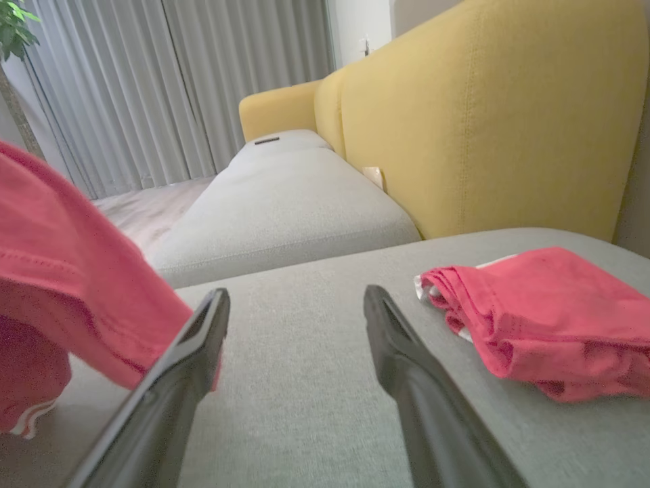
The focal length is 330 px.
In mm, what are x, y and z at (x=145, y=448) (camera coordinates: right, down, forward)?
(-33, 38, 55)

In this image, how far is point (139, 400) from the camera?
63 mm

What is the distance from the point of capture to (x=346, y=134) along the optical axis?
149.2cm

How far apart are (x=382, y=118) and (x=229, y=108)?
9.907 feet

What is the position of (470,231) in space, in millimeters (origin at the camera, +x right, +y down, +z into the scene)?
(249, -20, 601)

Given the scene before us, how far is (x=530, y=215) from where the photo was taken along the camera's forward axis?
1.917 feet

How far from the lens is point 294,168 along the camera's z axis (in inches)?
43.72

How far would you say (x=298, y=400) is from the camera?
225 mm

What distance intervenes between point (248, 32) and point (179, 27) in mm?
654

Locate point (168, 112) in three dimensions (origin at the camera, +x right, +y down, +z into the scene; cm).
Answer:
(-162.3, -135.9, 340.8)

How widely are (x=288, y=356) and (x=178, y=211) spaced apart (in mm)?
2431

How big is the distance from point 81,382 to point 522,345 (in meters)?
0.341

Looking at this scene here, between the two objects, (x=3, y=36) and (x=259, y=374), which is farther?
(x=3, y=36)

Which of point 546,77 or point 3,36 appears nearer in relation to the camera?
point 546,77

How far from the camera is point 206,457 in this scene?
0.629 ft

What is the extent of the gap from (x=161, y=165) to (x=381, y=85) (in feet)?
11.014

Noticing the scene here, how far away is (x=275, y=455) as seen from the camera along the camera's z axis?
0.624ft

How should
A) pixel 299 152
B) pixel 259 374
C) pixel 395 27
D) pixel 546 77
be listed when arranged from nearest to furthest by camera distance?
pixel 259 374, pixel 546 77, pixel 299 152, pixel 395 27

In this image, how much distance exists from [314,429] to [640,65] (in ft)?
2.190

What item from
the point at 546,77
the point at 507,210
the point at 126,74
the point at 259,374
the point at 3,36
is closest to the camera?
the point at 259,374

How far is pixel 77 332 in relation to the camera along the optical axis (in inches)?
5.68

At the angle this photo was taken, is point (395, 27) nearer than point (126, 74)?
Yes

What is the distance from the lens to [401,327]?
8.9 centimetres
